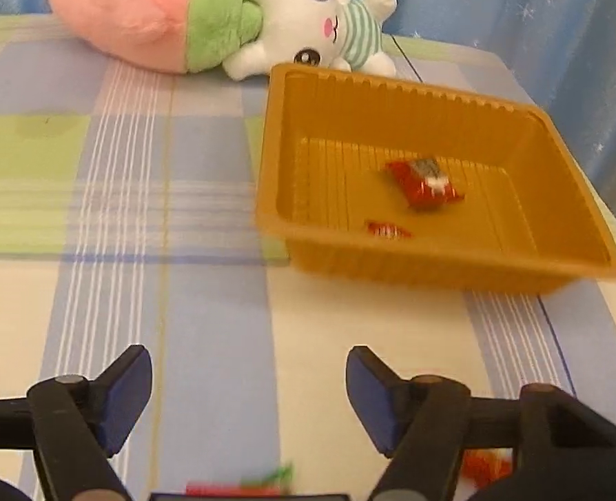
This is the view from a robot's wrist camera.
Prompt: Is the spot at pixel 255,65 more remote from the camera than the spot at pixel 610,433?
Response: Yes.

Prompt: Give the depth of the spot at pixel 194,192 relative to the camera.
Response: ~40.7 cm.

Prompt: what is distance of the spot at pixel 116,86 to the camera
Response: ~49.1 cm.

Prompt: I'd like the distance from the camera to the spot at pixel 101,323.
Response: ~31.4 cm.

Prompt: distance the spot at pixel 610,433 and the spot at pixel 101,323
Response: ~30.4 cm.

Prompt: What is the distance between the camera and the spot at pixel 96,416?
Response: ~9.2 cm.

